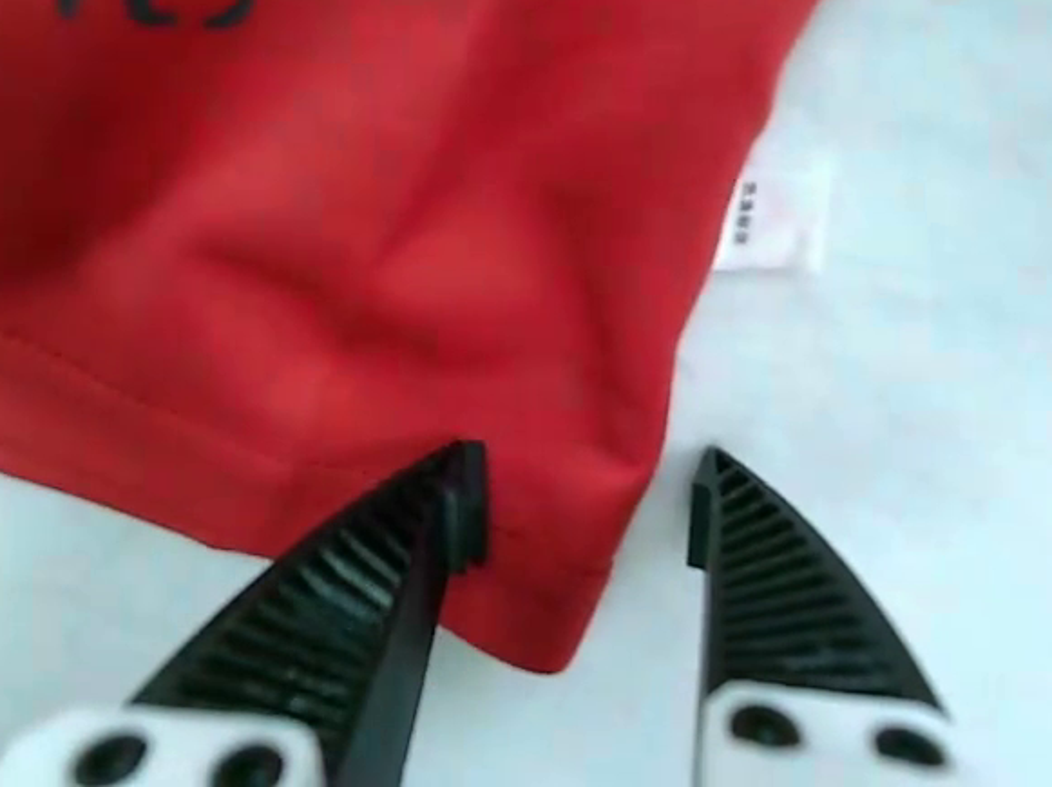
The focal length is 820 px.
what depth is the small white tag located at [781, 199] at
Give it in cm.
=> approximately 10.6 centimetres
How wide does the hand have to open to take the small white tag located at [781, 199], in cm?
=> approximately 1.2 centimetres
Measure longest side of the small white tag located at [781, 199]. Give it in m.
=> approximately 0.017 metres
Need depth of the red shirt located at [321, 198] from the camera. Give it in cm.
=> approximately 11.6 centimetres
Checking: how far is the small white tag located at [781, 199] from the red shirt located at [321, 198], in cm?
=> approximately 6.3 centimetres
